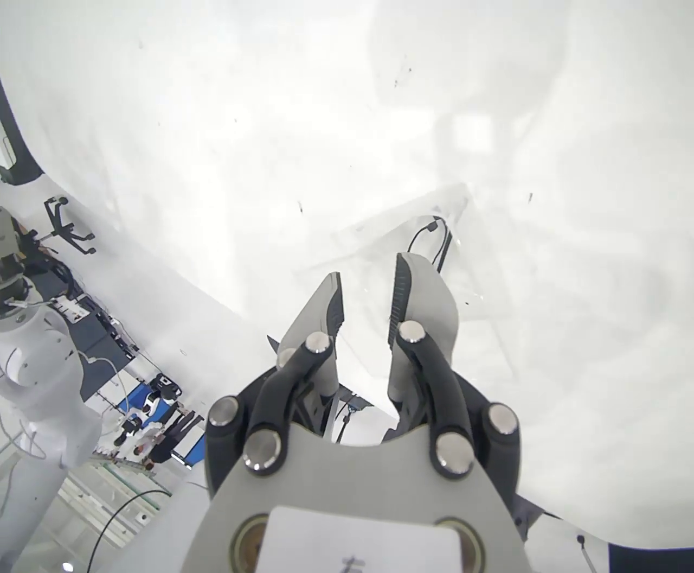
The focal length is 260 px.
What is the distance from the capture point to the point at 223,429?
64mm

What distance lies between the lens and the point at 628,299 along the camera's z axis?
0.405ft

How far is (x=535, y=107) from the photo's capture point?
98mm

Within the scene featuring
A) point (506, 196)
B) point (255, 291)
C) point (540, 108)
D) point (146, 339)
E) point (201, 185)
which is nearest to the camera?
point (540, 108)

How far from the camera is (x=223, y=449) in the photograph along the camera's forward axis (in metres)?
0.061

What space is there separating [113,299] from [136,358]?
1.625m

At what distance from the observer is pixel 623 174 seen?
0.098 metres

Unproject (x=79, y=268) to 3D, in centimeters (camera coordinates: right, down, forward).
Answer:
(-328.8, -2.3, 276.9)

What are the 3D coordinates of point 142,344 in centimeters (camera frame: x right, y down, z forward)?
(-316.3, 108.3, 357.4)

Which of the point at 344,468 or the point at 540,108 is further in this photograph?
the point at 540,108

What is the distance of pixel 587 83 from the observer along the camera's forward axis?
88 millimetres

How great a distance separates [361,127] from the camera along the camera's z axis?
12.8cm

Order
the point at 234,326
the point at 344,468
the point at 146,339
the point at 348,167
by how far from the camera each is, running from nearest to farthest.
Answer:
1. the point at 344,468
2. the point at 348,167
3. the point at 234,326
4. the point at 146,339

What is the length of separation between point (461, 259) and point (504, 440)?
99mm

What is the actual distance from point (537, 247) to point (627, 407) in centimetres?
13.6

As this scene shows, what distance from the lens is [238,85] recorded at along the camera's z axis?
0.141 meters

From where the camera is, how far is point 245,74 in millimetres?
136

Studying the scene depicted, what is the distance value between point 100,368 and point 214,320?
2.354 meters

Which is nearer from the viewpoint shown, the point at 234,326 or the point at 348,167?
the point at 348,167

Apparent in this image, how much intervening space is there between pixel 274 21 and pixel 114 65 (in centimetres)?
15.1

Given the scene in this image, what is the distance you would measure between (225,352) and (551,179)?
271.0 cm

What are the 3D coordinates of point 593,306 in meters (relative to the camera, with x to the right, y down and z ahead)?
(0.120, 0.019, 0.132)

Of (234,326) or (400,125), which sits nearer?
(400,125)
